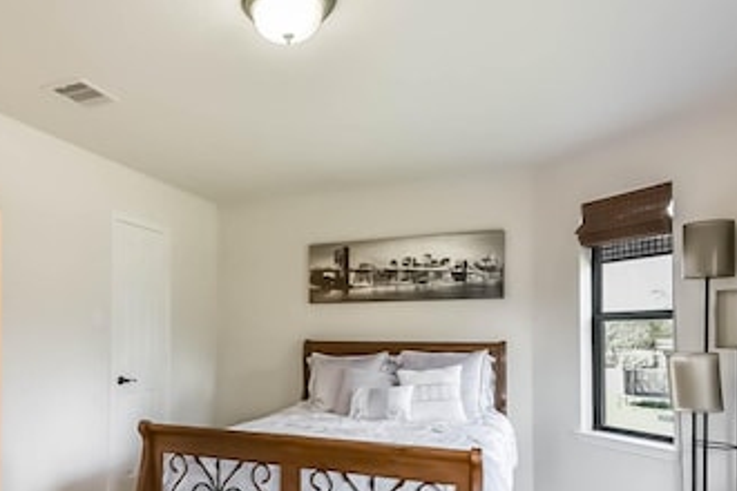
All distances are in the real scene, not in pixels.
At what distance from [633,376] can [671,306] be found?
0.50 meters

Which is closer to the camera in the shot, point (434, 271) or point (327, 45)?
point (327, 45)

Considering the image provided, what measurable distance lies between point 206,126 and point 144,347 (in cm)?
182

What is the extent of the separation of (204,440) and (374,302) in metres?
2.50

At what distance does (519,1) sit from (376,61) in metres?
0.64

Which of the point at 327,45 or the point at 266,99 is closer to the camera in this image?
the point at 327,45

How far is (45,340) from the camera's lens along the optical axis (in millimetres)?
3326

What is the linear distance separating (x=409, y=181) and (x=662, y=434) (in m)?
2.43

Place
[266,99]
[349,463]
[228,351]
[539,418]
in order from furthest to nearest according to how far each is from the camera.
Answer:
[228,351] → [539,418] → [266,99] → [349,463]

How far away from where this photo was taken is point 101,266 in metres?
3.87

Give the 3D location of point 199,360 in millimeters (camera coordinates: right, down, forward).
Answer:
(-1493, 1009, 5105)

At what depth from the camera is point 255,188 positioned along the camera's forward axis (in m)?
5.01

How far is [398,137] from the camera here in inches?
154

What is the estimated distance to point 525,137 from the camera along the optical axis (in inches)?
160

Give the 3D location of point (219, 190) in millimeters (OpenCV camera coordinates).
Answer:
(-1255, -449, 5013)

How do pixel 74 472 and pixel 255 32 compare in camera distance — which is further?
pixel 74 472

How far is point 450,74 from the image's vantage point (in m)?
3.06

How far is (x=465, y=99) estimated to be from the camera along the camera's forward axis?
3.38 metres

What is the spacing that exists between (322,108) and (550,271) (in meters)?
2.13

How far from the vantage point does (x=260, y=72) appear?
2.87m

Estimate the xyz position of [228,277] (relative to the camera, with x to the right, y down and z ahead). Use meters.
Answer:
(-1.30, 0.30, 5.46)

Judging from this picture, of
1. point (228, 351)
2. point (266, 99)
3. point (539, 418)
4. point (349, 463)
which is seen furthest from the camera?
point (228, 351)

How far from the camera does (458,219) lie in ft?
16.0
